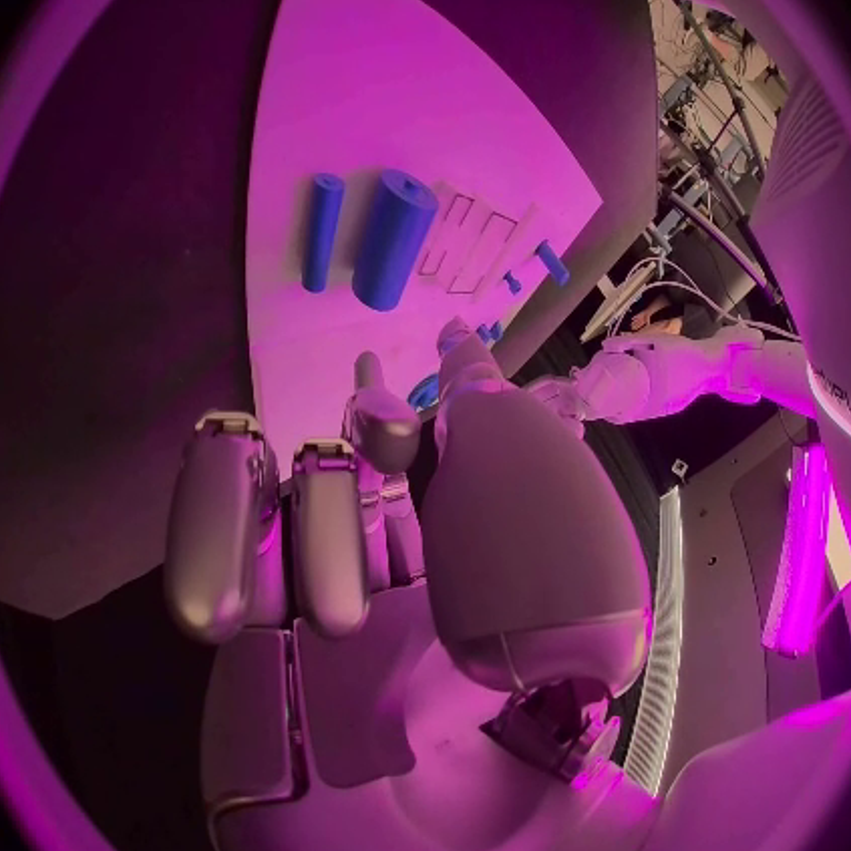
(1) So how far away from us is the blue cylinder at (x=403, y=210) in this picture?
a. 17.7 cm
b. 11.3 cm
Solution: b
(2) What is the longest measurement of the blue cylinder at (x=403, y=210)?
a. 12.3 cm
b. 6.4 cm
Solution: b
